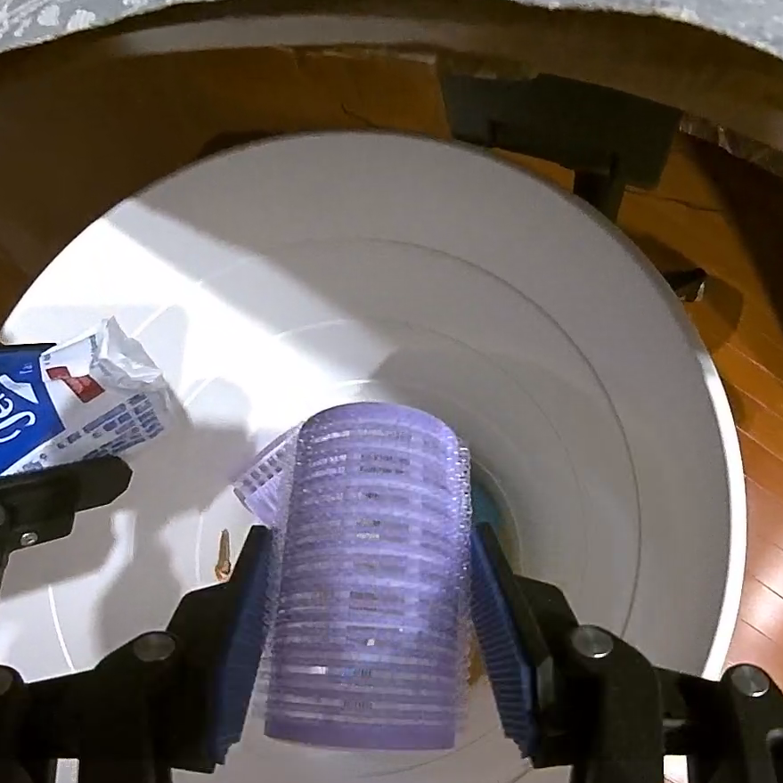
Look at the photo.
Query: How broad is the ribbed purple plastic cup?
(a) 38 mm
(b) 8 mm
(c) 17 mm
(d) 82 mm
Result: (a)
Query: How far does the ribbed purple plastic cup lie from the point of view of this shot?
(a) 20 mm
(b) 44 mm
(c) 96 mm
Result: (c)
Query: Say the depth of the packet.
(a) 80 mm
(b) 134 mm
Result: (b)
